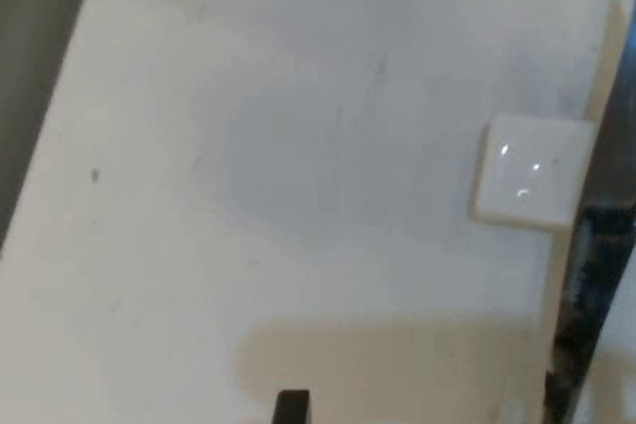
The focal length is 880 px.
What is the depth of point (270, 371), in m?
0.29
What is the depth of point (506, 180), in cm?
26.6
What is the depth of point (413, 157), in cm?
28.6
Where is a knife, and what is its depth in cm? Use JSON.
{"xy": [617, 180], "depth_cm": 25.0}
